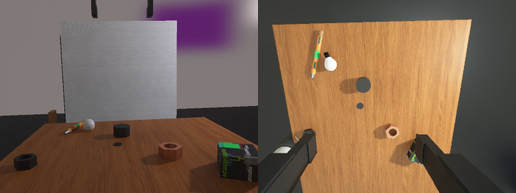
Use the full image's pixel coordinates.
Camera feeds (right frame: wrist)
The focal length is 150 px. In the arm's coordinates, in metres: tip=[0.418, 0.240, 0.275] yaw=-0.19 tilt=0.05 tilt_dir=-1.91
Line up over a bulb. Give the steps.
Bulb: pixel (329, 62)
Where the gripper would land: (366, 92)
Offset right in the picture ~ -0.094 m
Offset up in the picture ~ 0.084 m
Picture right, in the arm's axes = (cos(yaw), sin(yaw)) = (cos(-0.19), sin(-0.19)) = (0.982, -0.189)
Picture up, in the arm's axes = (-sin(yaw), cos(yaw)) = (0.189, 0.982)
Move = offset right * picture right + offset up * picture up = -0.094 * (0.982, -0.189) + 0.084 * (0.189, 0.982) = (-0.076, 0.100) m
New position = tip + move = (0.418, 0.240) + (-0.076, 0.100) = (0.342, 0.340) m
Length of the move = sqrt((-0.076)**2 + 0.100**2) = 0.126 m
Lined up already (within 0.02 m)? 0.126 >= 0.02, so no
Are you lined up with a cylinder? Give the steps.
Cylinder: pixel (363, 85)
Where the gripper would land: (366, 92)
Offset right in the picture ~ -0.009 m
Offset up in the picture ~ 0.027 m
Picture right, in the arm's axes = (cos(yaw), sin(yaw)) = (cos(-0.19), sin(-0.19)) = (0.982, -0.189)
Picture up, in the arm's axes = (-sin(yaw), cos(yaw)) = (0.189, 0.982)
Move = offset right * picture right + offset up * picture up = -0.009 * (0.982, -0.189) + 0.027 * (0.189, 0.982) = (-0.004, 0.028) m
New position = tip + move = (0.418, 0.240) + (-0.004, 0.028) = (0.414, 0.268) m
Length of the move = sqrt((-0.004)**2 + 0.028**2) = 0.028 m
Lined up (within 0.02 m)? 0.028 >= 0.02, so no
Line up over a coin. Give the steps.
Coin: pixel (360, 105)
Where the gripper would land: (366, 92)
Offset right in the picture ~ -0.019 m
Offset up in the picture ~ -0.039 m
Picture right, in the arm's axes = (cos(yaw), sin(yaw)) = (cos(-0.19), sin(-0.19)) = (0.982, -0.189)
Picture up, in the arm's axes = (-sin(yaw), cos(yaw)) = (0.189, 0.982)
Move = offset right * picture right + offset up * picture up = -0.019 * (0.982, -0.189) + (-0.039) * (0.189, 0.982) = (-0.026, -0.035) m
New position = tip + move = (0.418, 0.240) + (-0.026, -0.035) = (0.392, 0.205) m
Length of the move = sqrt((-0.026)**2 + (-0.035)**2) = 0.044 m
Lined up already (within 0.02 m)? 0.044 >= 0.02, so no
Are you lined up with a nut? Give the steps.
Nut: pixel (393, 134)
Where the gripper would land: (366, 92)
Offset right in the picture ~ 0.083 m
Offset up in the picture ~ -0.128 m
Picture right, in the arm's axes = (cos(yaw), sin(yaw)) = (cos(-0.19), sin(-0.19)) = (0.982, -0.189)
Picture up, in the arm's axes = (-sin(yaw), cos(yaw)) = (0.189, 0.982)
Move = offset right * picture right + offset up * picture up = 0.083 * (0.982, -0.189) + (-0.128) * (0.189, 0.982) = (0.057, -0.141) m
New position = tip + move = (0.418, 0.240) + (0.057, -0.141) = (0.475, 0.099) m
Length of the move = sqrt(0.057**2 + (-0.141)**2) = 0.152 m
Lined up (within 0.02 m)? 0.152 >= 0.02, so no
